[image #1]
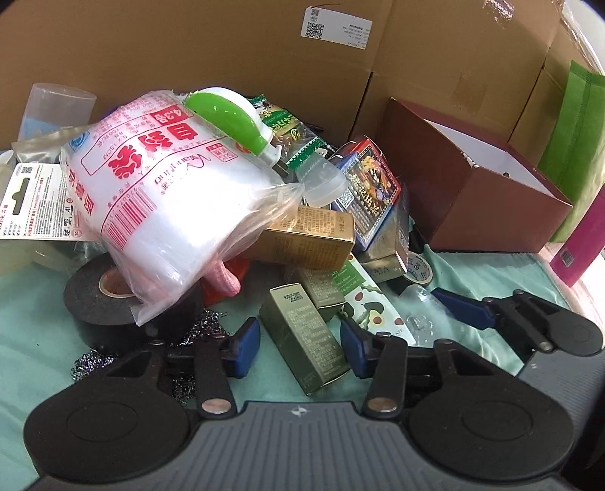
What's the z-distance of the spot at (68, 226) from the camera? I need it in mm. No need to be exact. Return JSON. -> {"estimate_mm": 119}
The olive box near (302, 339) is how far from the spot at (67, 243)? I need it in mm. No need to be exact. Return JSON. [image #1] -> {"estimate_mm": 174}
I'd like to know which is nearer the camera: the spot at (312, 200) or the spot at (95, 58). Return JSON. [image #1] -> {"estimate": "spot at (312, 200)"}
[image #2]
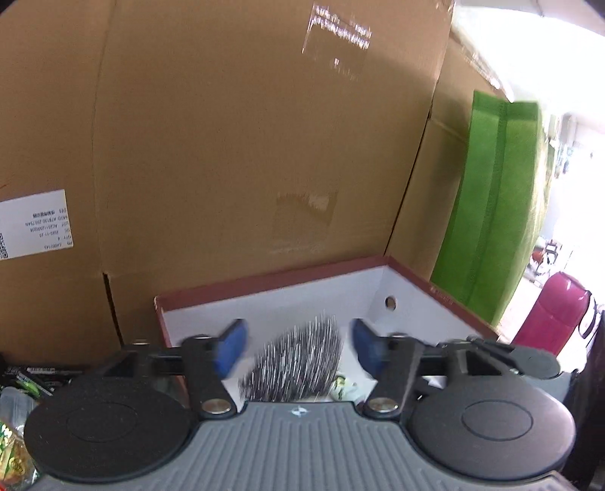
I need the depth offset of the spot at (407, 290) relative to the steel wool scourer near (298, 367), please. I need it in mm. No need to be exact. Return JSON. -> {"estimate_mm": 201}
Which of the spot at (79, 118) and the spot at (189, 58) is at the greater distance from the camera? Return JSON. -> {"estimate": "spot at (189, 58)"}
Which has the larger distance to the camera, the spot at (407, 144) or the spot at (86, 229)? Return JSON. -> {"estimate": "spot at (407, 144)"}
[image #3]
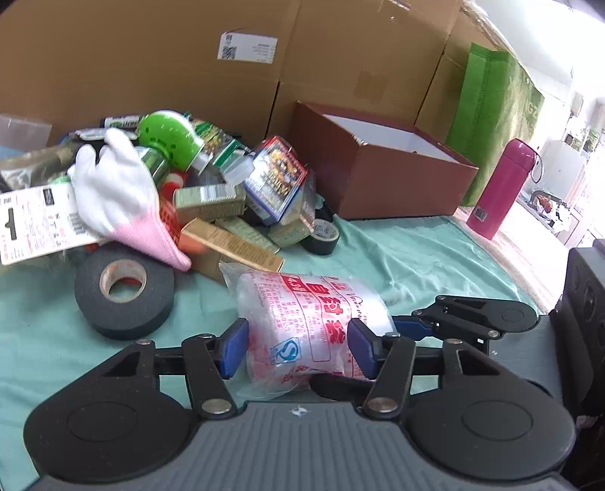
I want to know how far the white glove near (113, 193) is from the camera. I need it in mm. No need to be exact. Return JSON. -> {"estimate_mm": 172}
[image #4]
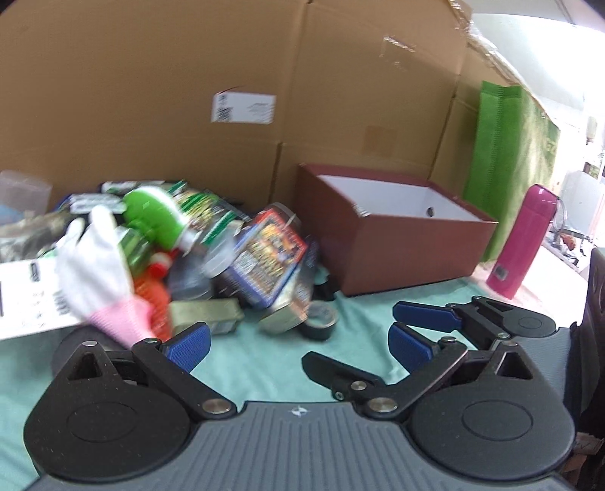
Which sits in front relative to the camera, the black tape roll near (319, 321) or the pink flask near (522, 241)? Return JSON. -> {"estimate": "black tape roll"}
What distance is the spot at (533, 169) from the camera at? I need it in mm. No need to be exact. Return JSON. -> {"estimate_mm": 407}
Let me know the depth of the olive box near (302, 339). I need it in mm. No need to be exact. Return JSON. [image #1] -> {"estimate_mm": 139}
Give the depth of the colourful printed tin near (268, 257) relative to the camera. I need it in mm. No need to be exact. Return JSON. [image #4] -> {"estimate_mm": 270}
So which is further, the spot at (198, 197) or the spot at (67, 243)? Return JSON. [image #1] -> {"estimate": "spot at (67, 243)"}
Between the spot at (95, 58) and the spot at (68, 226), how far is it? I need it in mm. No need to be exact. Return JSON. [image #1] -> {"estimate_mm": 244}
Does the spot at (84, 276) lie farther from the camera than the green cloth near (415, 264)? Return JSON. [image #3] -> {"estimate": false}
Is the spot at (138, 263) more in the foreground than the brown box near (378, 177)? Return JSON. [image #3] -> {"estimate": true}
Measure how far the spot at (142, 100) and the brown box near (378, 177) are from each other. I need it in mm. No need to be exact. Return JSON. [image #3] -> {"estimate_mm": 325}
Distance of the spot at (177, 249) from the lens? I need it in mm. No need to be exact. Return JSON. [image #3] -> {"estimate_mm": 204}
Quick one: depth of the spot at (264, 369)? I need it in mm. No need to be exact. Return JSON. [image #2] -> {"estimate_mm": 132}
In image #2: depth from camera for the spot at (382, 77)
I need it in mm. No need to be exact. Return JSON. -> {"estimate_mm": 216}
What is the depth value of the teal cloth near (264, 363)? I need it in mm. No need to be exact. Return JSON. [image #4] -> {"estimate_mm": 219}
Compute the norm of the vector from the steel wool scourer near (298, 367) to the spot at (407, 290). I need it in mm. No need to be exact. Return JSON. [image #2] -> {"estimate_mm": 244}
